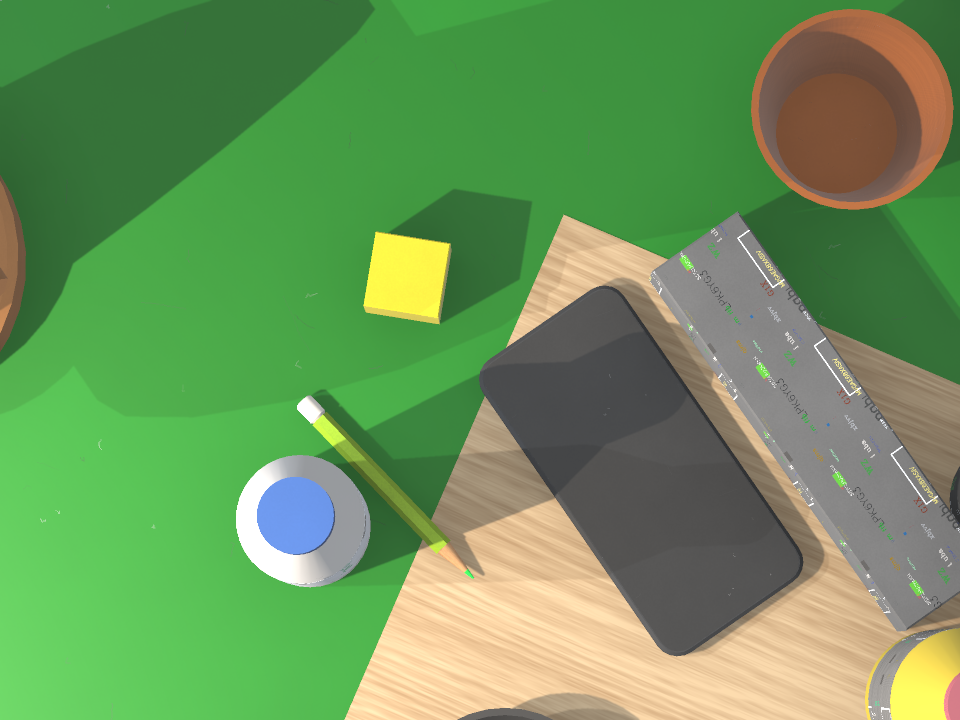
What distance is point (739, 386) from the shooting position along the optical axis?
1.598 m

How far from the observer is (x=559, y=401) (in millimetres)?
1627

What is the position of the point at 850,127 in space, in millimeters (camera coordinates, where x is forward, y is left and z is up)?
(1640, -156, 98)

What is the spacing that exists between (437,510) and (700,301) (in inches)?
5.61

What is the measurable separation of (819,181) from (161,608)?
0.329 metres

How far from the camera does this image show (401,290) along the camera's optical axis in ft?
5.274

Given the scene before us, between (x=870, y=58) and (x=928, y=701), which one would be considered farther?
(x=870, y=58)

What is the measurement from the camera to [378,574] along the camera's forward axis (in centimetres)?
163.0

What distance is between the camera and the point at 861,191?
1.624 meters

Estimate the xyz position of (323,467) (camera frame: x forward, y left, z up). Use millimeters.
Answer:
(1542, 62, -43)

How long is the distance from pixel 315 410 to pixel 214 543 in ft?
0.231

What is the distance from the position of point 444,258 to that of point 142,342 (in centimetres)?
13.5

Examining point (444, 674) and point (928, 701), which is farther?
point (444, 674)

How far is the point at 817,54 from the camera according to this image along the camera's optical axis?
5.288ft

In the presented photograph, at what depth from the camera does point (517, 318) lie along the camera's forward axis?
163.8 centimetres

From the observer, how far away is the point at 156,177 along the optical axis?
1.643m
